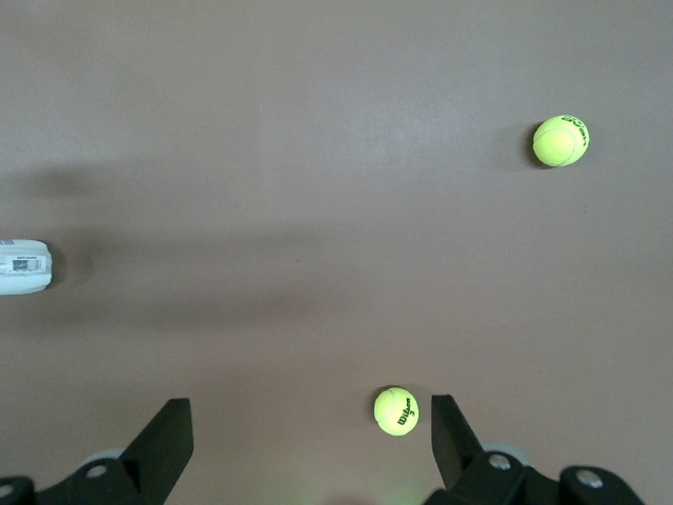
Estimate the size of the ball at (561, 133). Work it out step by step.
True span ~ 6.3 cm
Endpoints: (561, 116), (561, 165)
Span in pixels = 165 - 116 = 49 px
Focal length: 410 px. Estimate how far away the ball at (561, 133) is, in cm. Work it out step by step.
Depth = focal length * true span / span in pixels = 410 * 6.3 / 49 = 52.7 cm
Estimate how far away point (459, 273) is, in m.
0.612
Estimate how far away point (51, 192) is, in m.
0.584
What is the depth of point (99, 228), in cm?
59.6
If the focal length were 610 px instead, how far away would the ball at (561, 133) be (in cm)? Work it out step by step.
Depth = focal length * true span / span in pixels = 610 * 6.3 / 49 = 78.4 cm
